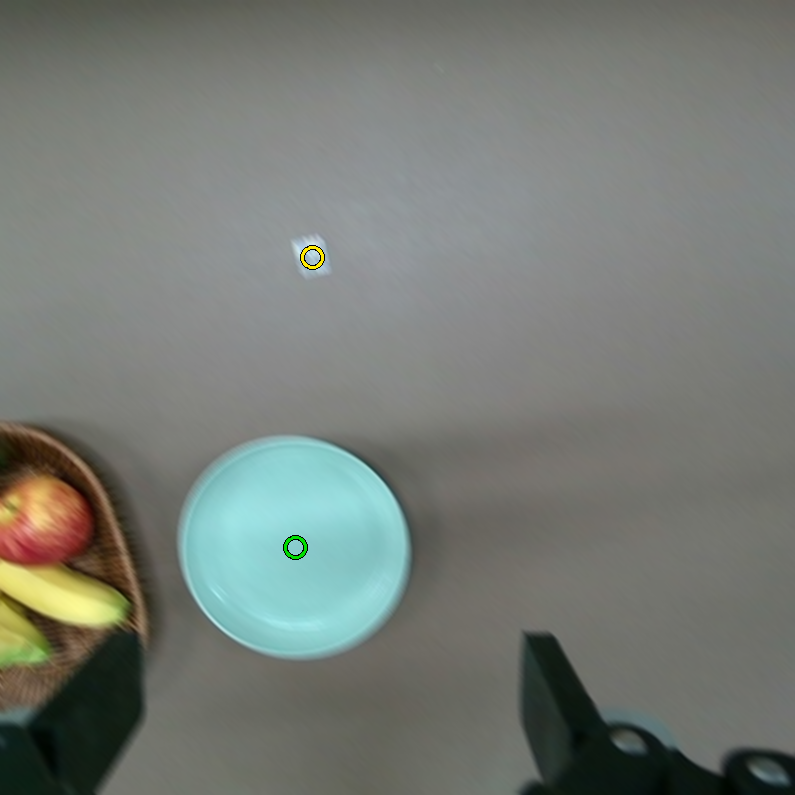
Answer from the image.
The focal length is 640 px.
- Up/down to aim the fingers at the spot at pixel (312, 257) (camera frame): Up.
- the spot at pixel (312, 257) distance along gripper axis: 0.397 m.
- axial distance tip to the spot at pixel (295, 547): 0.406 m.
